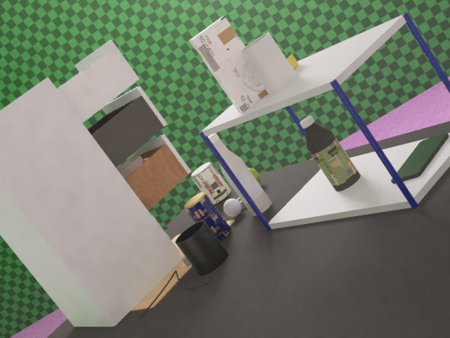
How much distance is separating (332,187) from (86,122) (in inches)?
142.50

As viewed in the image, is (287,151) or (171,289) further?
(287,151)

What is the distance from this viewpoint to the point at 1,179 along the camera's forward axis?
1.828 metres

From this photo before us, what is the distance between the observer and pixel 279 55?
5.231ft

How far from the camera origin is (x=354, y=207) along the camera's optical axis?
1587mm

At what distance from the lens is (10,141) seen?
1.854m

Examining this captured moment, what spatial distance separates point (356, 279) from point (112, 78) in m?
0.974

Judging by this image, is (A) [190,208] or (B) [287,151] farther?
(B) [287,151]

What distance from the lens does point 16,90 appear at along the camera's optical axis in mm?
5176

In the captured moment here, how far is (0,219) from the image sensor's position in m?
1.986

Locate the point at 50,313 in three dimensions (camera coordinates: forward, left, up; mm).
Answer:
(5743, 1274, -1053)

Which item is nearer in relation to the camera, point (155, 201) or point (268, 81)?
point (268, 81)

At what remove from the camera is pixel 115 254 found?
1.952 meters

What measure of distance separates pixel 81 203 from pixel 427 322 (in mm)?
1053

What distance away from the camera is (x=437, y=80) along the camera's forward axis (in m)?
4.765

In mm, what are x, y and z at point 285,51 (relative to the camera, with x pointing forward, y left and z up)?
(4835, -369, 719)

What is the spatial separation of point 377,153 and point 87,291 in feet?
2.757
